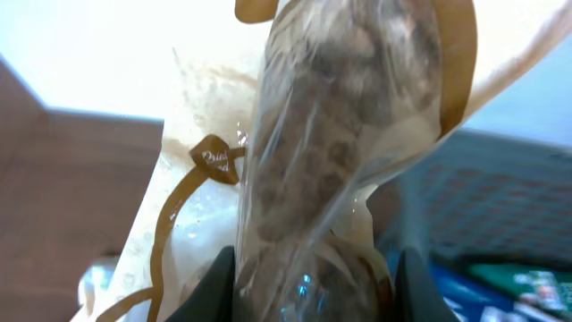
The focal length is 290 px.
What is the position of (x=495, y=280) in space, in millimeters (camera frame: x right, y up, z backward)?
(288, -165, -399)

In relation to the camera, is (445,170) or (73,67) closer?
(445,170)

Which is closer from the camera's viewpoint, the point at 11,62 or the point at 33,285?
the point at 33,285

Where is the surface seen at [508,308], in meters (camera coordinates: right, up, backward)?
(0.284, -0.189, -0.371)

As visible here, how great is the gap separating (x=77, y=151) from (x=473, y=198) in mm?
700

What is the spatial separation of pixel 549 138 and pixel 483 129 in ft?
0.46

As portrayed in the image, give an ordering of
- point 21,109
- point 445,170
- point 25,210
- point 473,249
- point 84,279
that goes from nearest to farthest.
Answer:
point 445,170 < point 84,279 < point 473,249 < point 25,210 < point 21,109

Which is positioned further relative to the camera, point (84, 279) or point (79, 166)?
point (79, 166)

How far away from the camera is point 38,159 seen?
0.57 meters

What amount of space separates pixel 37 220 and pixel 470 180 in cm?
67.9

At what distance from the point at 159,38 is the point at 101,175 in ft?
0.96

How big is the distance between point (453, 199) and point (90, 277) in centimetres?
50.5

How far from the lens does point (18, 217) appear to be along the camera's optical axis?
1.662ft

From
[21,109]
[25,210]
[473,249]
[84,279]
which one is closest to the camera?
[84,279]

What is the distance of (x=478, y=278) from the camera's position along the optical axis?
41.1cm

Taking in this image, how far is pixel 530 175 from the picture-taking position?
0.31 metres

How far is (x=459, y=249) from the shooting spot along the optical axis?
438 millimetres

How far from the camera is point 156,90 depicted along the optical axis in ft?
1.84

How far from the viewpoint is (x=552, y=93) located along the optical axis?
0.48m

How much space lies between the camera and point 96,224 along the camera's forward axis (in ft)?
1.67

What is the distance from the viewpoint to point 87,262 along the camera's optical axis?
0.47 metres

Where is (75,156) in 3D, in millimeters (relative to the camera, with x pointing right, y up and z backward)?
(-429, 11, -580)

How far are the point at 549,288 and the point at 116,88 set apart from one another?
30.18 inches
